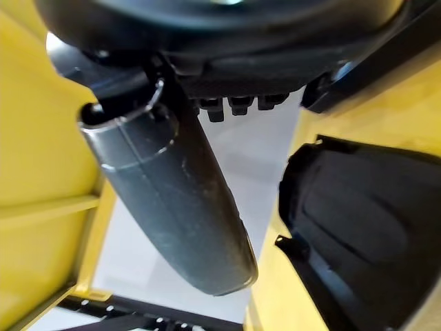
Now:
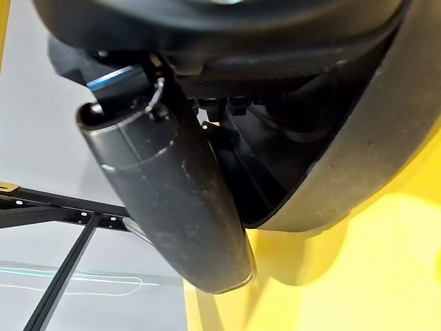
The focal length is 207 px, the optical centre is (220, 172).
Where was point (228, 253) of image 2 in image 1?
on the gripper
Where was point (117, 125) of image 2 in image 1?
on the gripper
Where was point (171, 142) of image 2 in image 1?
on the gripper
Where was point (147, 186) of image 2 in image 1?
on the gripper
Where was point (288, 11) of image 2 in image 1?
on the gripper
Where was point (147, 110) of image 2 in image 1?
on the gripper
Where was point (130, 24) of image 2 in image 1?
on the gripper
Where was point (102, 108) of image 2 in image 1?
on the gripper
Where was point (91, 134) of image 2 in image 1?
on the gripper
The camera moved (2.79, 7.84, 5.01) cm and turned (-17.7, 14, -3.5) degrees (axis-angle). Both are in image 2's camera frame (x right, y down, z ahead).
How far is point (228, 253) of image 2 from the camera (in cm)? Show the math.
Match in image 1: it moves with the camera, so can't triangulate
Depth by eye ~ 7.1 cm
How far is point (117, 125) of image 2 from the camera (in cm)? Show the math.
Match in image 1: it moves with the camera, so can't triangulate
Depth by eye ~ 4.3 cm
